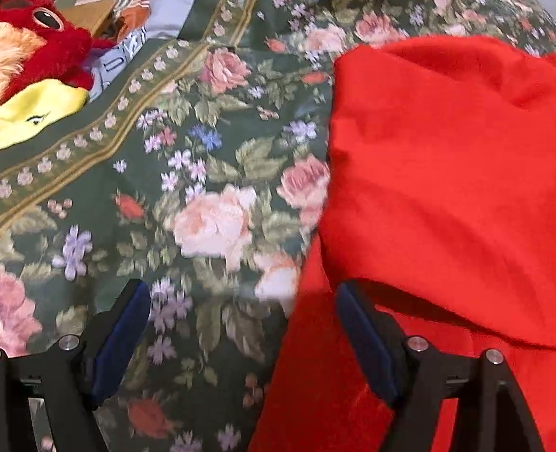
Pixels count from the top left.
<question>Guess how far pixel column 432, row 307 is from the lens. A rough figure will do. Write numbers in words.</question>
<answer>Twelve centimetres.</answer>
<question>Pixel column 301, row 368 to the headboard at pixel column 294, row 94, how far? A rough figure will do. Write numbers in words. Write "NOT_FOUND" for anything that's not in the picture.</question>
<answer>NOT_FOUND</answer>
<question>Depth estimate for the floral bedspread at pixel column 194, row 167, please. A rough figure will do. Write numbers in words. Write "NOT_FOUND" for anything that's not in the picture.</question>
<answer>Nineteen centimetres.</answer>
